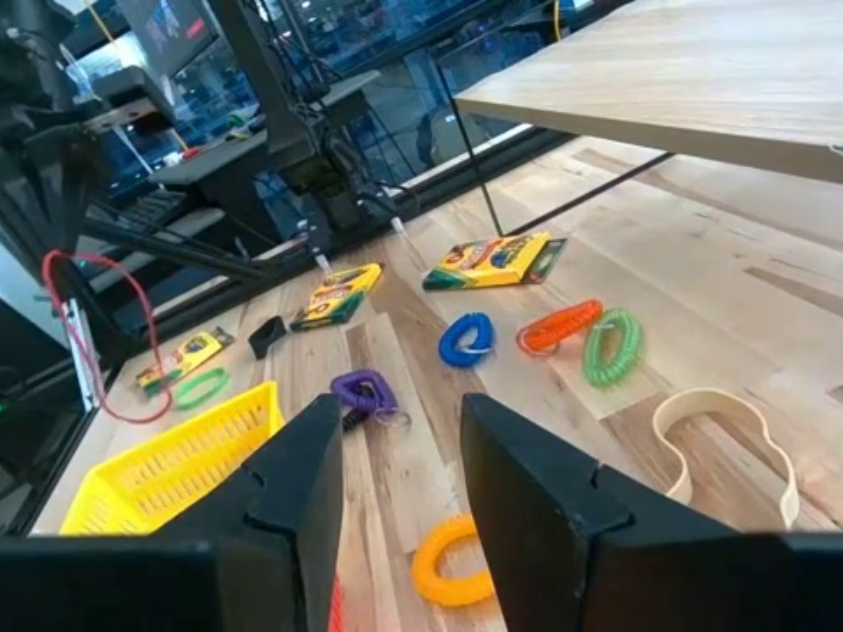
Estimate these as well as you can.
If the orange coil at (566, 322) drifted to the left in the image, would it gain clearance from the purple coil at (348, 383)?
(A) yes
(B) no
(B) no

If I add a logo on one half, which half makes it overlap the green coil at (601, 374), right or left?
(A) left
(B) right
(B) right

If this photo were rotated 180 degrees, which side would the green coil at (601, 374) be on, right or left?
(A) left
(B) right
(A) left

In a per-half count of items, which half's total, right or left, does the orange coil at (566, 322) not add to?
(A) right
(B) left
(B) left

